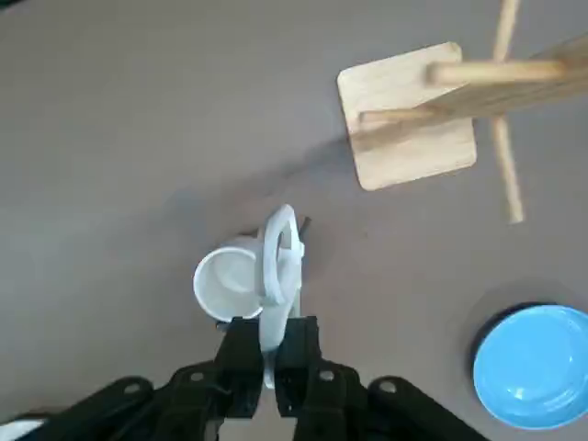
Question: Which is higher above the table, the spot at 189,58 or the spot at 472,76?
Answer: It's the spot at 472,76.

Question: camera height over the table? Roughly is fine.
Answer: It's 19 inches up.

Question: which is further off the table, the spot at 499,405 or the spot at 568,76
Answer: It's the spot at 568,76.

